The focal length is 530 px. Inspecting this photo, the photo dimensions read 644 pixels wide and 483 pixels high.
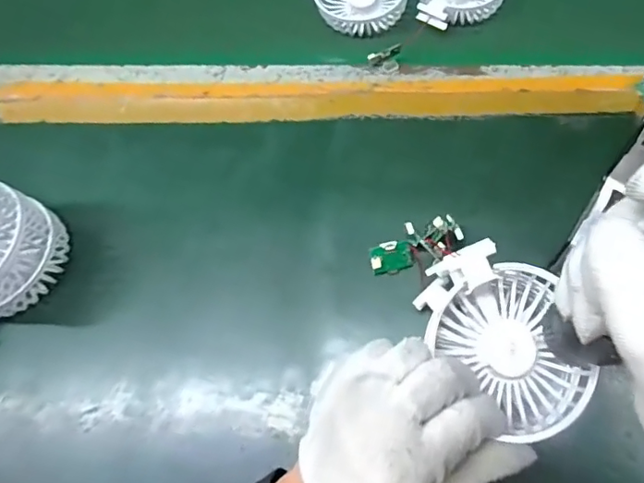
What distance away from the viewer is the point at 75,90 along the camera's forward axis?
0.512 meters

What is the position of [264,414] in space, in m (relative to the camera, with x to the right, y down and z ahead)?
(-0.032, 0.112, 0.401)

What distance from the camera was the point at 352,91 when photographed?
1.524 feet

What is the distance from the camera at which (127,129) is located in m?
0.493

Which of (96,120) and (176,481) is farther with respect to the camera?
(96,120)

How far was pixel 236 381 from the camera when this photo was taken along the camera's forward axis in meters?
0.415

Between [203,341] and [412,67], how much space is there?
279 mm

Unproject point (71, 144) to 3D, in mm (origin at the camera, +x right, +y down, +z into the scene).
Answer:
(-203, -88, 496)

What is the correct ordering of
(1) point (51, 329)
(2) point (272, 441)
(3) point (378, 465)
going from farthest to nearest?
(1) point (51, 329) > (2) point (272, 441) > (3) point (378, 465)

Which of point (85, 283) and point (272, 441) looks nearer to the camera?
point (272, 441)

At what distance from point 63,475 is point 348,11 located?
419mm

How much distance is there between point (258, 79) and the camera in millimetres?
489

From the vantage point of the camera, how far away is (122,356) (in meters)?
0.441

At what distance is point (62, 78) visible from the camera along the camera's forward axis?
20.47 inches

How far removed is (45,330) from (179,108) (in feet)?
0.643

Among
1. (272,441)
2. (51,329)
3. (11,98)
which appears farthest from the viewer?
(11,98)

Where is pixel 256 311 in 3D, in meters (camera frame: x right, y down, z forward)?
(-0.042, 0.047, 0.425)

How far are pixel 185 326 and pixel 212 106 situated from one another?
0.609 ft

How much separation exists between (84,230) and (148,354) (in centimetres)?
11.9

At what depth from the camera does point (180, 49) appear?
659 millimetres

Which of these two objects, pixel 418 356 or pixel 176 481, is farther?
pixel 176 481

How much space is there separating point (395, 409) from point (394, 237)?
162 mm

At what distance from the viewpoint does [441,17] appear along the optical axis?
17.52 inches
